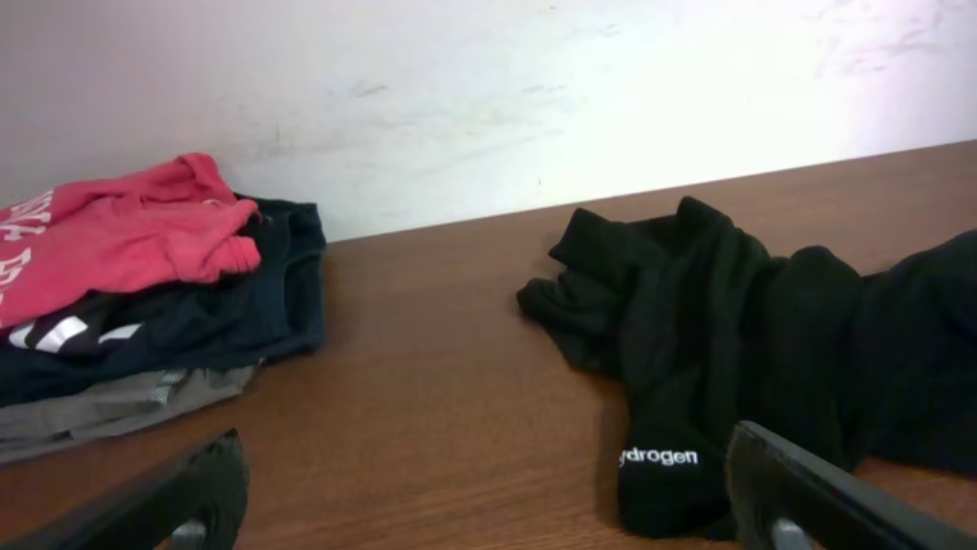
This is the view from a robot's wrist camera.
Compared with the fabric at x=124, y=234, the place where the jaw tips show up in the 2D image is lower.
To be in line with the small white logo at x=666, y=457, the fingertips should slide 0.099 m to the right.
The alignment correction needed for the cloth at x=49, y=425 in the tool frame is 0.310 m to the left and 0.174 m down.
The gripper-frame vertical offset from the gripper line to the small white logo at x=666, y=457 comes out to 0.142 m down.
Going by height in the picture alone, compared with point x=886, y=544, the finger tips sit higher.
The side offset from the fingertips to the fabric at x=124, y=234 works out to 0.285 m to the left.
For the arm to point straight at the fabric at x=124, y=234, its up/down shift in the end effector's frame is 0.067 m down.
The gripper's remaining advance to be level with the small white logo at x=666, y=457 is 0.134 m.
